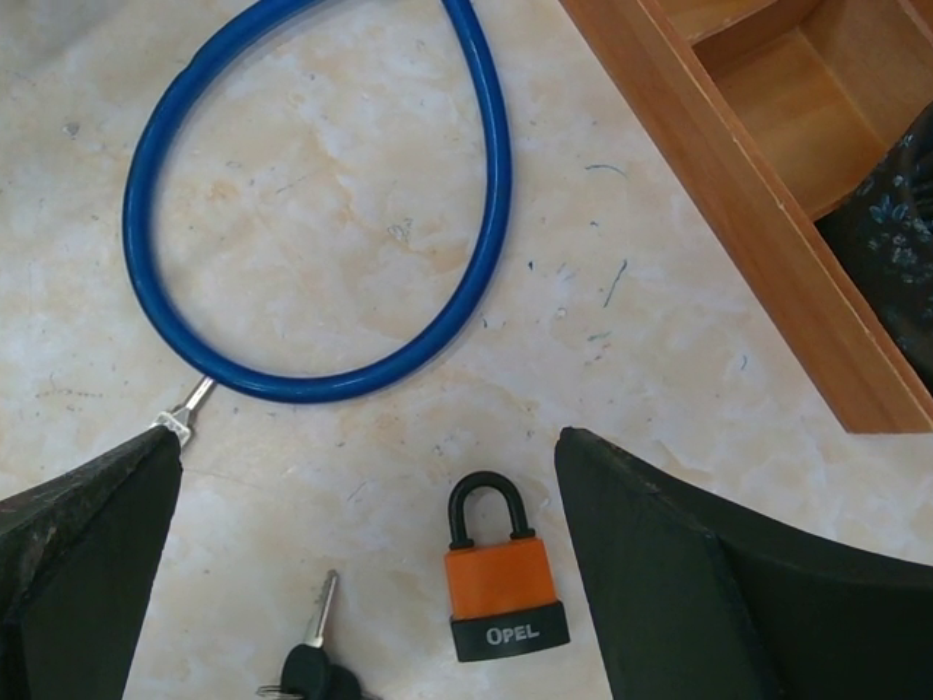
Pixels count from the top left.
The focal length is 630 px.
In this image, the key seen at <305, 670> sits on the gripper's left.
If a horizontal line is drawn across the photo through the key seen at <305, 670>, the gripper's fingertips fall above it.
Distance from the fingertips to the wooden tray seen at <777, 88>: 27.6cm.
